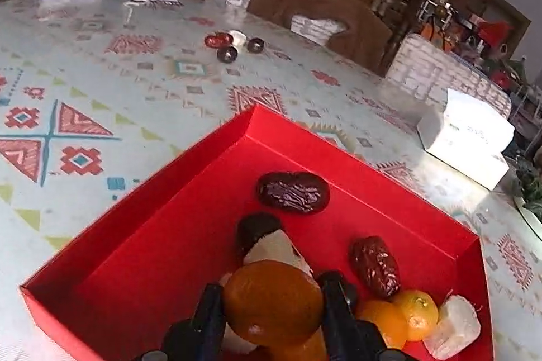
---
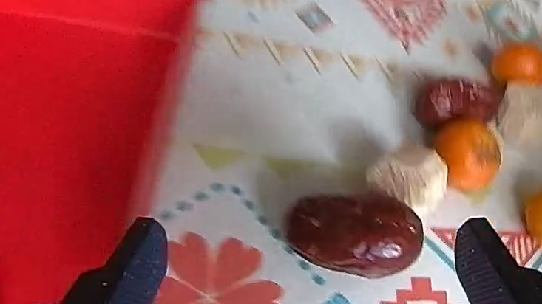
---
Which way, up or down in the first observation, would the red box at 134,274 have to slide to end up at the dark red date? up
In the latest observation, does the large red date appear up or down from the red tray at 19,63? down
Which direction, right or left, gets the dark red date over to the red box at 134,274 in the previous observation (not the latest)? left
